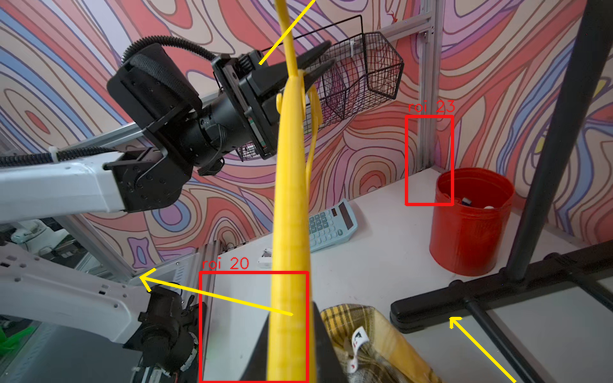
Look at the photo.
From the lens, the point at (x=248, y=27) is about 18.7 inches away.
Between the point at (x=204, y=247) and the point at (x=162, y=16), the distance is 21.9 inches.
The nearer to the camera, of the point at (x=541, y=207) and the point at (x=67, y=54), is the point at (x=541, y=207).
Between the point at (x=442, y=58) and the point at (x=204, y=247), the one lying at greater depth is the point at (x=204, y=247).
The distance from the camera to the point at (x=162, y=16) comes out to 17.1 inches.
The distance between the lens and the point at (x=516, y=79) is 17.0 inches.
